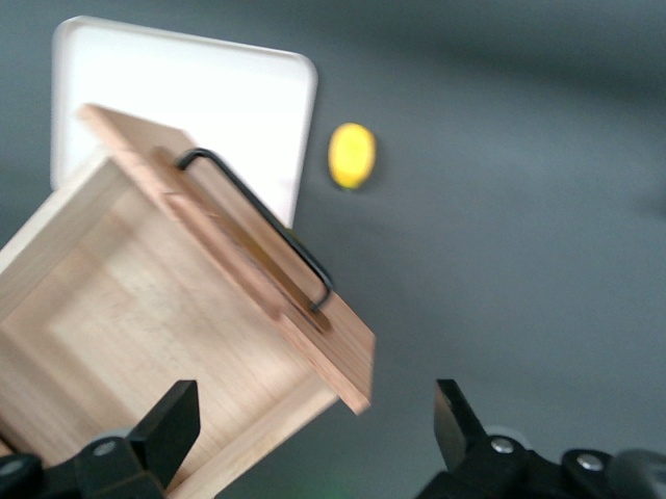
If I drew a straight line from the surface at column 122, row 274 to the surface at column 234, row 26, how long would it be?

387mm

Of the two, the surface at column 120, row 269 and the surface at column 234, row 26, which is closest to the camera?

the surface at column 120, row 269

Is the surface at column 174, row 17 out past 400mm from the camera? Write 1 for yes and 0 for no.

1

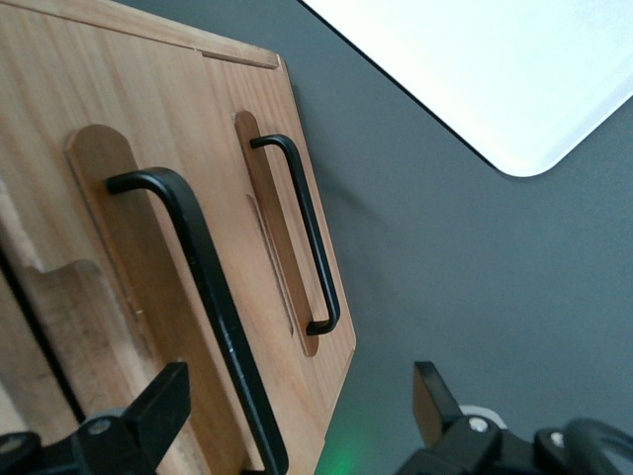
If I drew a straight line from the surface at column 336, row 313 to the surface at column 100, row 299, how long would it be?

196mm

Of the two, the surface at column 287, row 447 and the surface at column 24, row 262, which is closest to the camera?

the surface at column 24, row 262

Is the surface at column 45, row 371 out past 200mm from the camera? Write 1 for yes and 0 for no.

0

